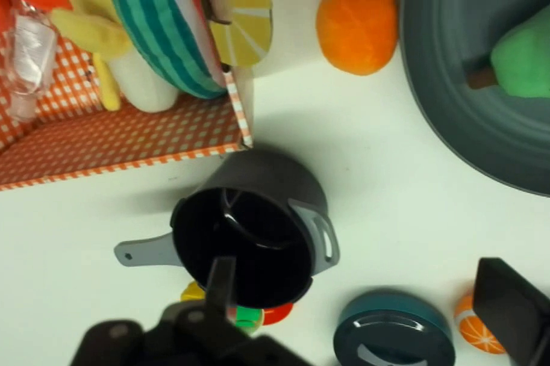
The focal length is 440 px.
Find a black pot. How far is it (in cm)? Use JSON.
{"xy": [246, 241], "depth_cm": 41.9}
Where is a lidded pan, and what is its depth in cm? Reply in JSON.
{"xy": [394, 333], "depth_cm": 41.1}
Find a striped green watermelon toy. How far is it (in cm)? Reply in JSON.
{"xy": [168, 44], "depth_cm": 25.8}
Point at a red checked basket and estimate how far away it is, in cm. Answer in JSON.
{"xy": [107, 139], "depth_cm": 33.5}
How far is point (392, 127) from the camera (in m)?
0.34
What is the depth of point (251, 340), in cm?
9.8
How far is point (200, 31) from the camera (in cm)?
25.5
